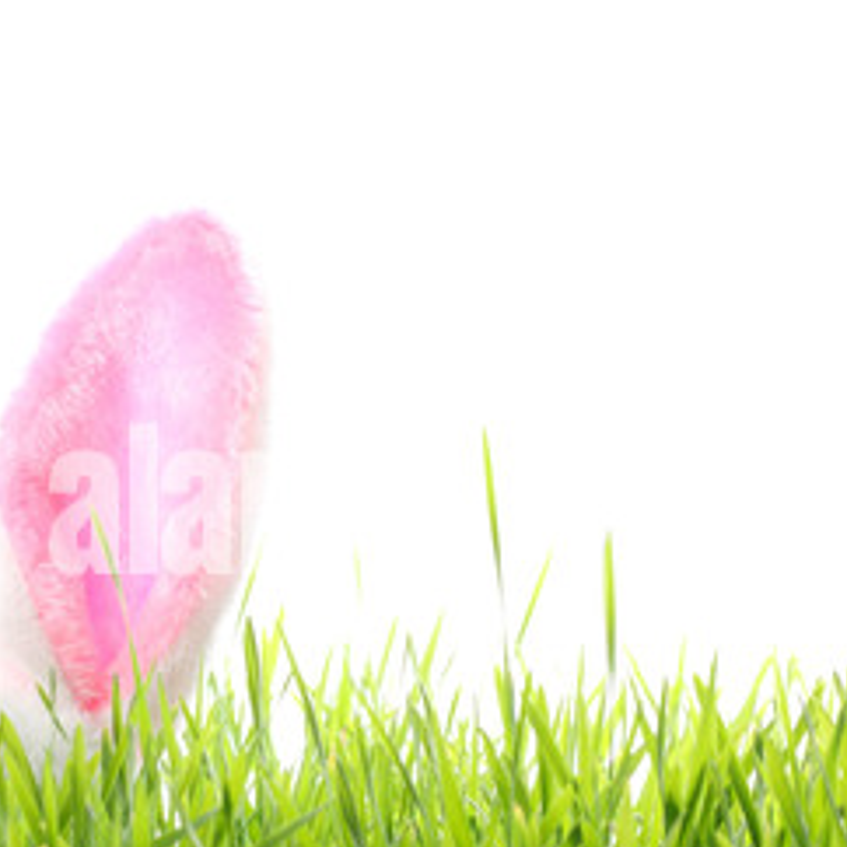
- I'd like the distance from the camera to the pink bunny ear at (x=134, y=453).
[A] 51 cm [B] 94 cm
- [B]
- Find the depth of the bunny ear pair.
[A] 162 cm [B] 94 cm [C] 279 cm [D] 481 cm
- [B]
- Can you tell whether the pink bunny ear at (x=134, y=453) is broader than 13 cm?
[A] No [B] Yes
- [A]
